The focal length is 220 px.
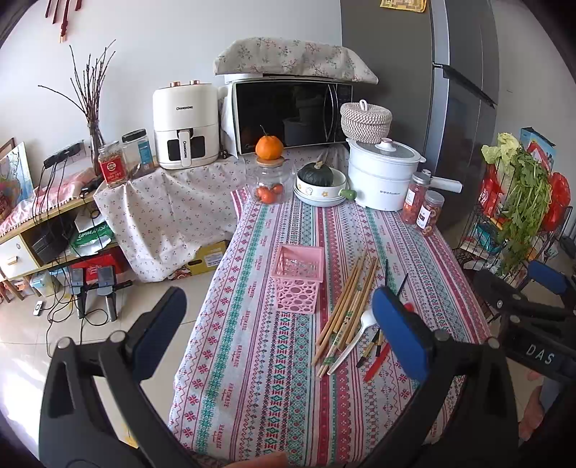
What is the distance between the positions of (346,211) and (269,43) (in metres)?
0.568

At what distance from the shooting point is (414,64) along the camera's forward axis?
1.758 ft

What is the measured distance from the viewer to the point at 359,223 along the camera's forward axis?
0.577 meters

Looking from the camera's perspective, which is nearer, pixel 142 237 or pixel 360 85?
pixel 142 237

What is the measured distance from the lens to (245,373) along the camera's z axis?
10.88 inches

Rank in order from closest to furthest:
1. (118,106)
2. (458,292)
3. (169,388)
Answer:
(458,292) → (169,388) → (118,106)

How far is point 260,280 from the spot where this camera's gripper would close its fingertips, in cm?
31.3

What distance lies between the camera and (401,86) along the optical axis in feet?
2.087

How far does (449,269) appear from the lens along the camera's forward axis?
0.410 meters

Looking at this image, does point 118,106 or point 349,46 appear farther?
point 349,46

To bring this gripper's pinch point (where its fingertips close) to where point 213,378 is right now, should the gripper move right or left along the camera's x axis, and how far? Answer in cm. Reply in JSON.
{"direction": "left", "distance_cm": 9.6}

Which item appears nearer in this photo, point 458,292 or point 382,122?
point 458,292

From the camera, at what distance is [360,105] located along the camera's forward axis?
0.594m

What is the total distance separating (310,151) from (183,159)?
18.48 inches

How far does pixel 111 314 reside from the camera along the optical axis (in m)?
0.612

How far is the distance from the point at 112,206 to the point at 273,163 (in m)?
0.573

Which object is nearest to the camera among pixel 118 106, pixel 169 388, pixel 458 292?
pixel 458 292

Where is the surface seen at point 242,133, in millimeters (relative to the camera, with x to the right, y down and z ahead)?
(-114, -292, 649)

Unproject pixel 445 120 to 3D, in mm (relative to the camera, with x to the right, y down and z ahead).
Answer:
(569, -362, 529)

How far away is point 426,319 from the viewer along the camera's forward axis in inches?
12.75

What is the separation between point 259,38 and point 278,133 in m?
0.337

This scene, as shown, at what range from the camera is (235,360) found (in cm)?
29.5

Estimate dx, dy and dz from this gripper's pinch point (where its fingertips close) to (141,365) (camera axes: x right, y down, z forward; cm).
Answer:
(-5.0, 1.7, -7.2)

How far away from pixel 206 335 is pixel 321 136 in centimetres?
74.4

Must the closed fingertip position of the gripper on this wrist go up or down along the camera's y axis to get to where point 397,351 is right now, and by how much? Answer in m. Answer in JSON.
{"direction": "down", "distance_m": 0.021}

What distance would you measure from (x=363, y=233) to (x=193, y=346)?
1.530 feet

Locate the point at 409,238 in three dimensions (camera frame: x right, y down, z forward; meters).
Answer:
(0.351, 0.033, 0.518)
